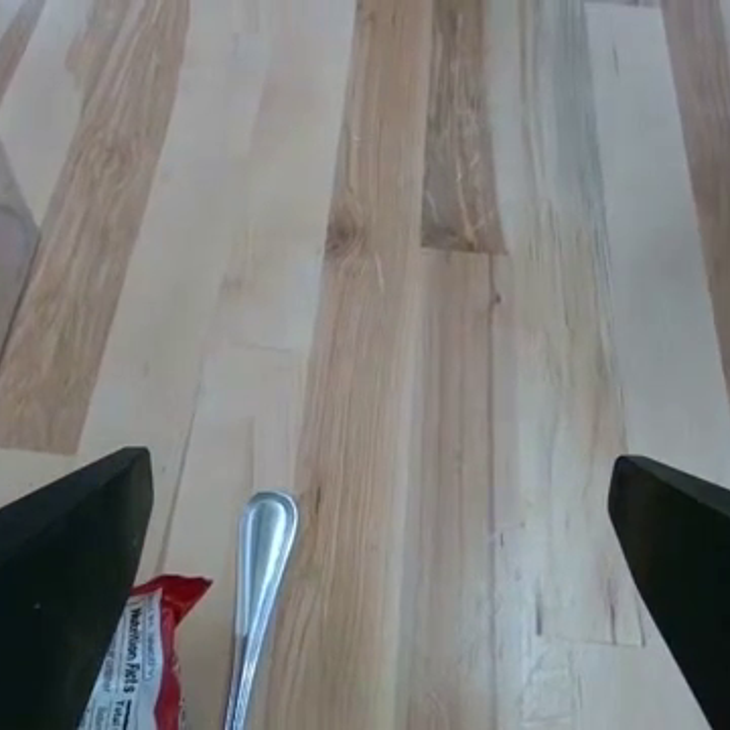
**Can you say whether moving the gripper left would take it away from the silver spoon at x=268, y=528?**
no

**Direction check: does moving the silver spoon at x=268, y=528 to the packet at x=136, y=686 mean going left or right in the image?**
left

**As seen in the frame, should the packet at x=136, y=686 be carried up or down to reach the silver spoon at x=268, y=528?**
up

